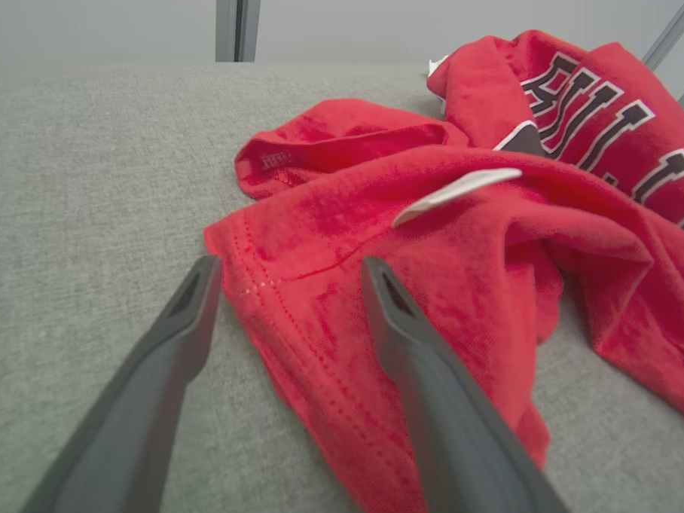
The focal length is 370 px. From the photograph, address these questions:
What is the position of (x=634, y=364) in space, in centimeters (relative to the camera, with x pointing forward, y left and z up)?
(14.5, -10.7, -4.0)

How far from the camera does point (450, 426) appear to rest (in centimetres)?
6.4

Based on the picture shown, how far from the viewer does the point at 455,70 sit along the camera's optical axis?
220 millimetres

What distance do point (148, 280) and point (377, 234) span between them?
8.0 centimetres

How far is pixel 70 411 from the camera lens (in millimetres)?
91

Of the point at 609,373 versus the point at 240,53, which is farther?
the point at 240,53

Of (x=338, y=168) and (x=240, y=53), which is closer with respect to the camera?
(x=338, y=168)

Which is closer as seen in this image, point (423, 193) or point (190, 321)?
point (190, 321)

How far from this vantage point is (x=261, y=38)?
53.8 cm

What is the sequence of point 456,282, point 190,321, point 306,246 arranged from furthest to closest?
1. point 306,246
2. point 456,282
3. point 190,321

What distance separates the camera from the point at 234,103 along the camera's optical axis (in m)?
0.216

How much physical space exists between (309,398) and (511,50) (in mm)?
242

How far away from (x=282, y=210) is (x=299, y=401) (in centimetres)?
6.1

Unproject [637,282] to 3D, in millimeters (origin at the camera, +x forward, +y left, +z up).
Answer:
(137, -102, -9)

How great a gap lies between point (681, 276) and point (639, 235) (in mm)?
23

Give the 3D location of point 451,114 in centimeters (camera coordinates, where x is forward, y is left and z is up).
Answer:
(20.2, -5.9, 7.7)

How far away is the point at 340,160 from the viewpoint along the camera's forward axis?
0.157m

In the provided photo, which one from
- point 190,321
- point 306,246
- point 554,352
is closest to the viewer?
point 190,321

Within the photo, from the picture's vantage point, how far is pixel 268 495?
94 mm

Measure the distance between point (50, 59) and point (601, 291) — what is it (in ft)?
2.045

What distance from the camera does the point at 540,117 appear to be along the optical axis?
22.1 cm

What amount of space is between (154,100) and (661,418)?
0.276 m

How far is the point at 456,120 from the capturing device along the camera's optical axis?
19.7cm
